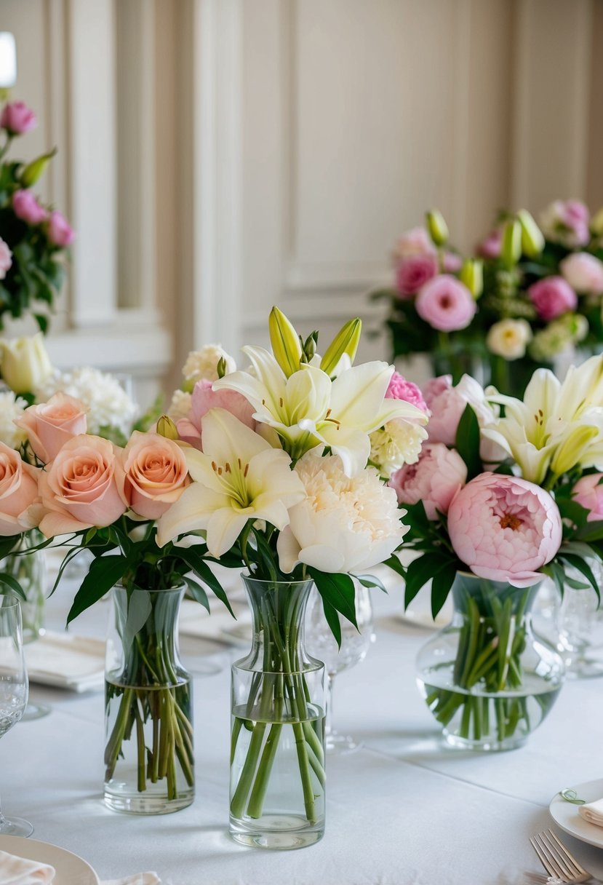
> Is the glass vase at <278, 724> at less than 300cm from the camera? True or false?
true
